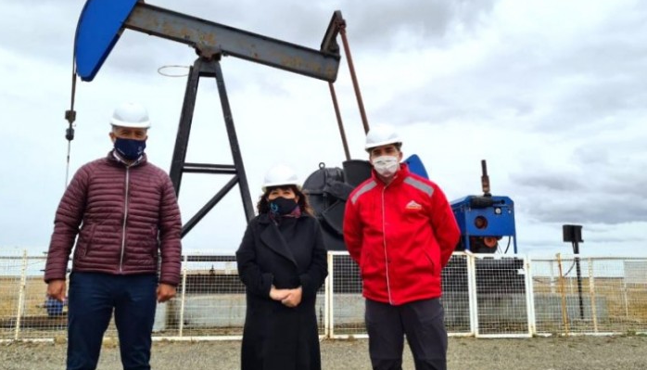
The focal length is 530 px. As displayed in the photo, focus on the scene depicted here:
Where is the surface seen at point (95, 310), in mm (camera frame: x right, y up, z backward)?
(-1130, -619, -2605)

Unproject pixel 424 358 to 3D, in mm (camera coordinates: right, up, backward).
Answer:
(525, -896, -2737)

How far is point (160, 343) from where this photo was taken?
21.4 feet

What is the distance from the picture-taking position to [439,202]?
2905mm

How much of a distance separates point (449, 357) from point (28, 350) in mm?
4776

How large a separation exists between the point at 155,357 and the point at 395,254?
3.93 m

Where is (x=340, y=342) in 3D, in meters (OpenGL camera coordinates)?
(0.22, -1.99, -6.68)

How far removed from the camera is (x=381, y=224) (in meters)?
2.89

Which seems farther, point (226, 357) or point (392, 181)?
point (226, 357)

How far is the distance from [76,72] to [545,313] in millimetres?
7353

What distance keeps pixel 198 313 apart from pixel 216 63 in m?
3.54

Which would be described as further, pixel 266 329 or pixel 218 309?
pixel 218 309

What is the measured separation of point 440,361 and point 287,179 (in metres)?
1.23

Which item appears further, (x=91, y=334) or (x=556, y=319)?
(x=556, y=319)

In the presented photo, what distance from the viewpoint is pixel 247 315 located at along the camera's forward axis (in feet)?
8.99

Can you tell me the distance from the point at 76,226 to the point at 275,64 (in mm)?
5646

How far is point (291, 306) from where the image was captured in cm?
267

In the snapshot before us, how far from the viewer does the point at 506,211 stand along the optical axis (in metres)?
8.87

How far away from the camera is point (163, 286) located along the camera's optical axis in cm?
274

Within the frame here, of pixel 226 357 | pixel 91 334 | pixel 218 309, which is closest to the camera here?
pixel 91 334

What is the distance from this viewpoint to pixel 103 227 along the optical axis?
266 centimetres

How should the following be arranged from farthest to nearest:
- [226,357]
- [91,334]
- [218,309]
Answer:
[218,309] → [226,357] → [91,334]

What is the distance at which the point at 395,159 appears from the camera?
117 inches
